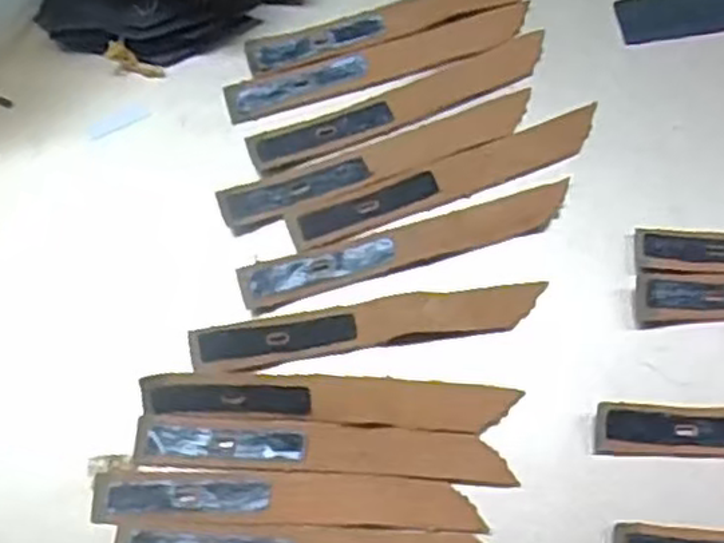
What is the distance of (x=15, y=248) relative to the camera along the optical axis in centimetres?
32.8

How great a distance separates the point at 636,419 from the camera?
284 mm

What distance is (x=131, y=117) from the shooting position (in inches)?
13.59

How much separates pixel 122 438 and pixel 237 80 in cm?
14.5

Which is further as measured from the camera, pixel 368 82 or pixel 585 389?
pixel 368 82

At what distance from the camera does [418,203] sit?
12.61 inches

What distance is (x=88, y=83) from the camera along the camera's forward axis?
13.90 inches

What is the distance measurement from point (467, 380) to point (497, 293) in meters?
0.03

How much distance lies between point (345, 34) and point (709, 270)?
16.9cm

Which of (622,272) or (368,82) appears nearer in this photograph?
(622,272)

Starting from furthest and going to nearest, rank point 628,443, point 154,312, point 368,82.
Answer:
point 368,82 > point 154,312 > point 628,443

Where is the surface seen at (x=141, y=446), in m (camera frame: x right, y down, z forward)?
(-0.074, 0.059, 0.295)

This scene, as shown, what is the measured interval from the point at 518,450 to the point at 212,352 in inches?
4.31

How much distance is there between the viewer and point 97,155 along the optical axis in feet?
1.11

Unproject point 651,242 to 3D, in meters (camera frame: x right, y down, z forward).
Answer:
(0.105, -0.010, 0.307)

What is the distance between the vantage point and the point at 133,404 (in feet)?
0.98

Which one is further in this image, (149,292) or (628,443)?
(149,292)

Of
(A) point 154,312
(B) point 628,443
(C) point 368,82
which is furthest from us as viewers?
(C) point 368,82

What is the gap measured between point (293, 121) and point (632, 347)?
6.05 inches

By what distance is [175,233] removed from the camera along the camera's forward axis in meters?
0.32

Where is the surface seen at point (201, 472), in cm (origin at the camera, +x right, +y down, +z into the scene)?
(-5.3, 6.7, 29.0)

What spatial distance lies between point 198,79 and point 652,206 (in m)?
0.18

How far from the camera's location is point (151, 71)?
35.1 cm
